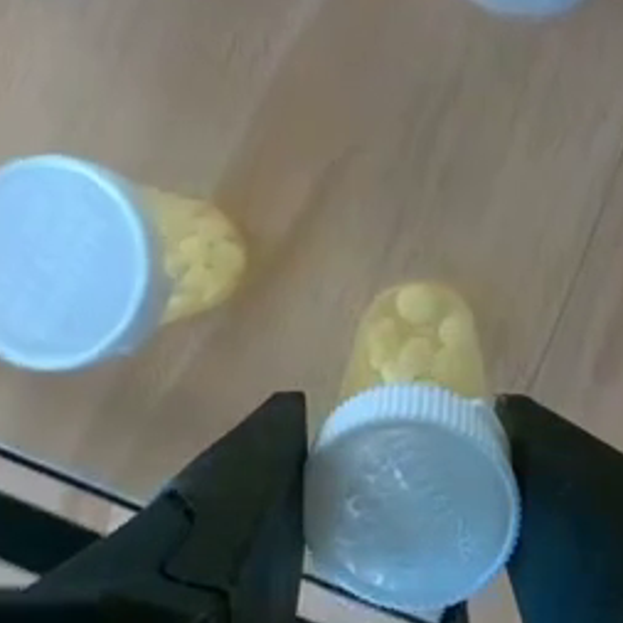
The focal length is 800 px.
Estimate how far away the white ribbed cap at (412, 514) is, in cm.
8.9
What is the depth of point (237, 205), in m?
0.16
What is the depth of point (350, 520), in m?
0.09
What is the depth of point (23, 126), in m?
0.16
